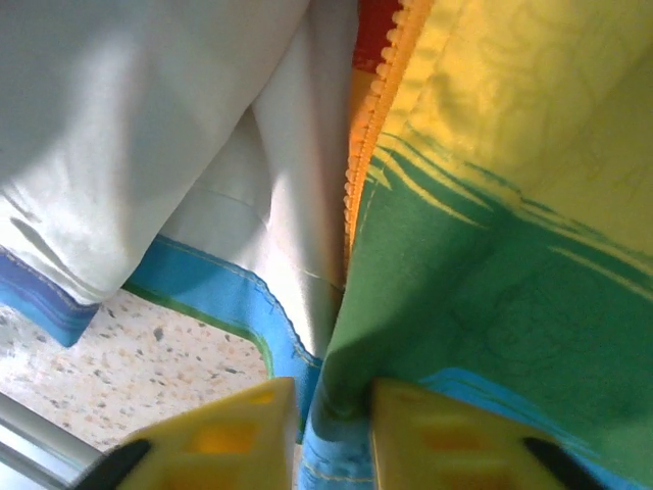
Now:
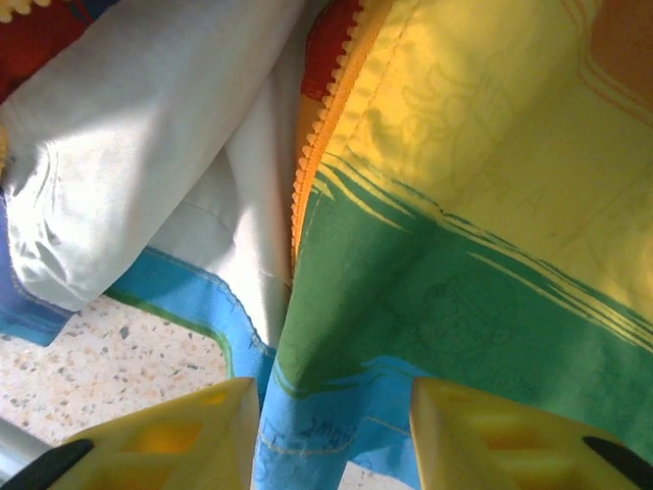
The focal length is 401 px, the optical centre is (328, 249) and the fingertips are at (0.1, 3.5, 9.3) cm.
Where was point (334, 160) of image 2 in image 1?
[392, 141]
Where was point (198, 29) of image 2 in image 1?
out of view
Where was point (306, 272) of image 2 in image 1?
[358, 276]
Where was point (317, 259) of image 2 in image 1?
[370, 262]
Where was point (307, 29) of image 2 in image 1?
out of view
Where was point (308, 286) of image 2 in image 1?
[359, 290]
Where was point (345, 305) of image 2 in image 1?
[402, 311]
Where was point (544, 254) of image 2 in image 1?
[642, 245]
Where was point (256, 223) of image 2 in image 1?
[295, 214]
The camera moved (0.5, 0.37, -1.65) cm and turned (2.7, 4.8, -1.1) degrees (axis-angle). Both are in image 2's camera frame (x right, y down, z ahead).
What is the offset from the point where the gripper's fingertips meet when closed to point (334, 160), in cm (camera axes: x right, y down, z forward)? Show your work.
Same point in image 1: (392, 141)
Lens distortion: small
With the camera's turn undone = (392, 141) rotated by (-2.7, -4.8, 1.1) degrees = (359, 163)
Disparity in x = 359 - 334 = 25 px
Pixels from centre = 359 - 328 = 31 px
Depth = (focal length × move right - pixels from centre × move ahead) / disparity = (401 × 0.5 - 31 × (-1.65)) / 25 = (200.5 - (-51.15)) / 25 = 251.65 / 25 = 10.1 cm
Right of the camera = (x - centre x) × depth / focal length = (334 - 328) × 10.1 / 401 = 0.2 cm
Down from the camera = (y - centre y) × depth / focal length = (160 - 249) × 10.1 / 401 = -2.2 cm
From the fingertips = (right, down, depth) - fingertips = (0.2, -2.2, 10.1) - (0.1, 3.5, 9.3) = (0.1, -5.7, 0.8) cm
Between the fingers? no
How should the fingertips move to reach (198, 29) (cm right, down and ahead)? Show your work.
Same point in image 1: out of view, so can't triangulate
Estimated depth ≈ 9.0 cm
Right of the camera = (x - centre x) × depth / focal length = (198 - 328) × 9.0 / 401 = -2.9 cm
Down from the camera = (y - centre y) × depth / focal length = (29 - 249) × 9.0 / 401 = -4.9 cm
From the fingertips = (right, down, depth) - fingertips = (-2.9, -4.9, 9.0) - (0.1, 3.5, 9.3) = (-3.0, -8.4, -0.3) cm
Between the fingers? no
